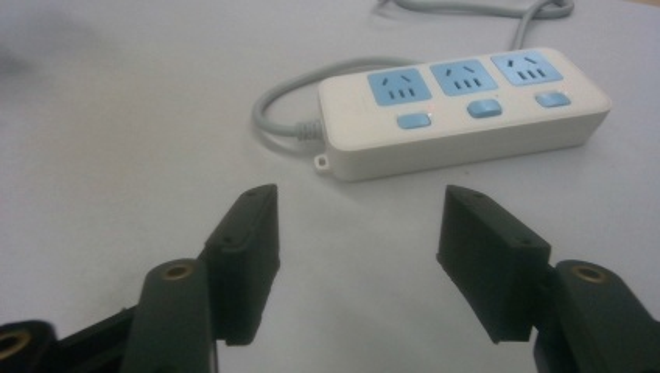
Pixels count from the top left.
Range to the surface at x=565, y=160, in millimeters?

205mm

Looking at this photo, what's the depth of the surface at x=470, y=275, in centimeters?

8.5cm

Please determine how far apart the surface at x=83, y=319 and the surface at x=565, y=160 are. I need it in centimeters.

28.1cm

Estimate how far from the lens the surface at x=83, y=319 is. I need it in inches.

6.5in

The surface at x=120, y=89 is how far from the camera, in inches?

11.2in

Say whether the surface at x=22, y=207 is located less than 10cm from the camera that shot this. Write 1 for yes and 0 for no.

0

